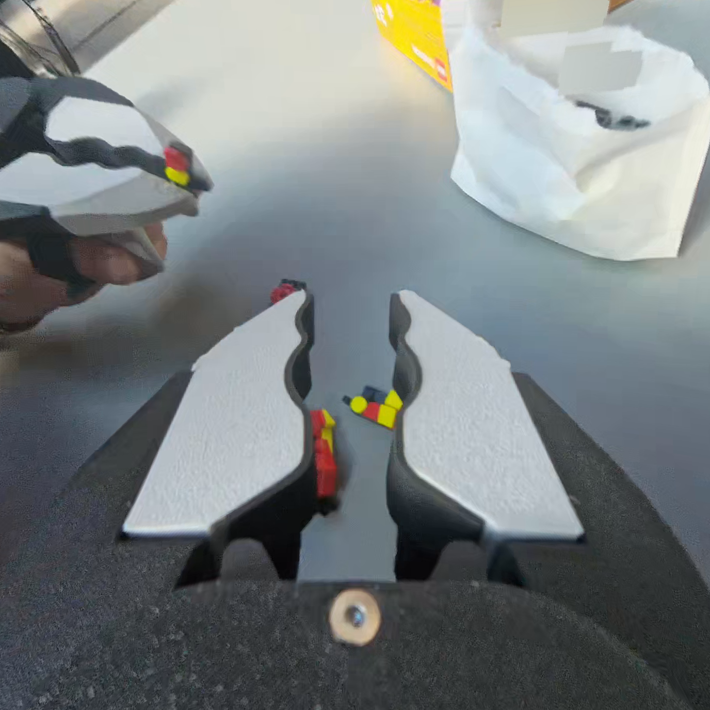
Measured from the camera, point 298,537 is 7.8 in away.
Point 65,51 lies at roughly 80.5 in from the camera.
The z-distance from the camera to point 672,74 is 6.2 in.
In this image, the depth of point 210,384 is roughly 3.5 in.
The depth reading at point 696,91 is 5.8 in.
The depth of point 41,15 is 73.0 in.
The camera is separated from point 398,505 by 3.1 in.
